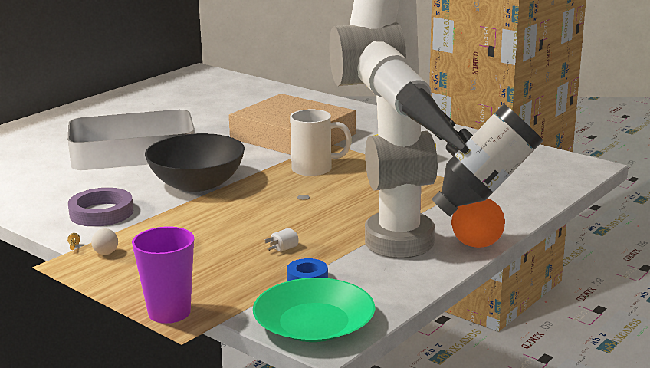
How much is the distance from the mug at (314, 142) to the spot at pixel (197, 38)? 0.79 metres
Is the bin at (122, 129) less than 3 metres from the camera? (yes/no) Yes
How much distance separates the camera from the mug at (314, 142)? 1.77 metres
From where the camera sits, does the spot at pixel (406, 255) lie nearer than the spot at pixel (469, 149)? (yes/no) No
